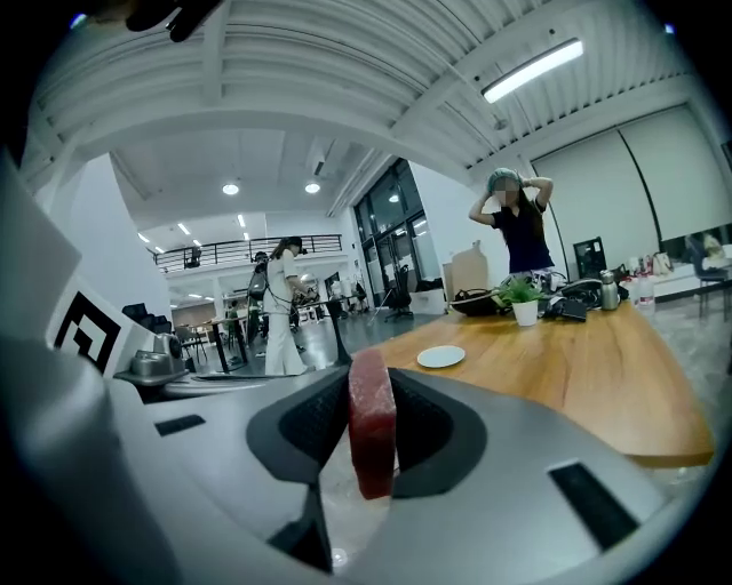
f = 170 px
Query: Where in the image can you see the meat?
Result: (371, 423)
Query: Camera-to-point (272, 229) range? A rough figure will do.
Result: Along the camera's viewing axis, point (272, 229) is 5.5 m out.
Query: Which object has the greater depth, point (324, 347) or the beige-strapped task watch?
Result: I don't see any beige-strapped task watch in this image.
